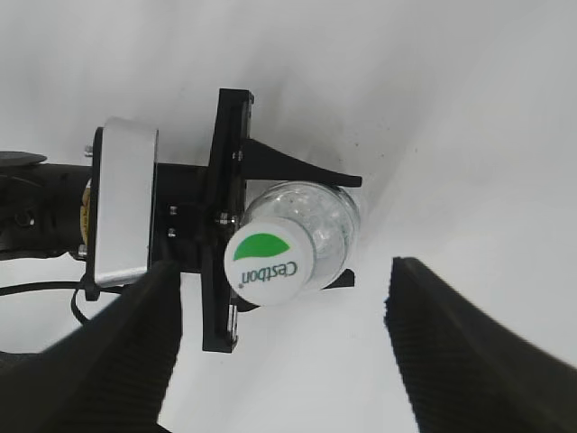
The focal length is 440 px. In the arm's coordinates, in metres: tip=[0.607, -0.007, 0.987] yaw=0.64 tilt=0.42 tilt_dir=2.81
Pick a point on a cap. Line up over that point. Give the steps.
Cap: pixel (269, 262)
Where the gripper would land: (308, 264)
Error right in the image ≈ -0.014 m
Error up in the image ≈ 0.002 m
Image right, in the arm's axes = (cos(yaw), sin(yaw)) = (cos(0.64), sin(0.64)) = (0.802, 0.597)
Image up, in the arm's axes = (-sin(yaw), cos(yaw)) = (-0.597, 0.802)
Move = error right × image right + error up × image up = -0.014 × (0.802, 0.597) + 0.002 × (-0.597, 0.802) = (-0.012, -0.007) m
Target = tip + move = (0.607, -0.007) + (-0.012, -0.007) = (0.595, -0.014) m
Distance to move = √((-0.012)² + (-0.007)²) = 0.014 m
Lined up to begin with (within 0.02 m)? 0.014 < 0.02, so yes
